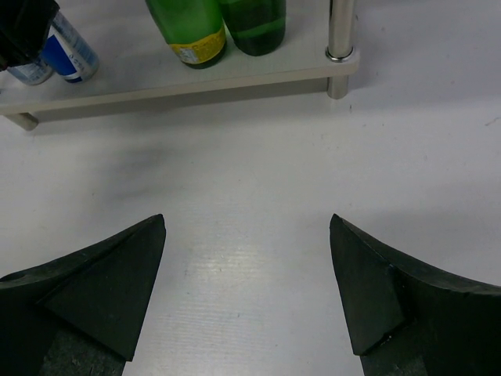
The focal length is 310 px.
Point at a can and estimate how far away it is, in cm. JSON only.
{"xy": [66, 51], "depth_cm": 34.9}
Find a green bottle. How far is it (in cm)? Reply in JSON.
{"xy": [254, 21], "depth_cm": 30.3}
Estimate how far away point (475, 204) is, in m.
0.302
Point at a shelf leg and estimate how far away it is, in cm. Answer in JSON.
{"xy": [25, 121], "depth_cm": 44.6}
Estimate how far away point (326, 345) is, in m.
0.280
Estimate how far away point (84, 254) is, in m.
0.095
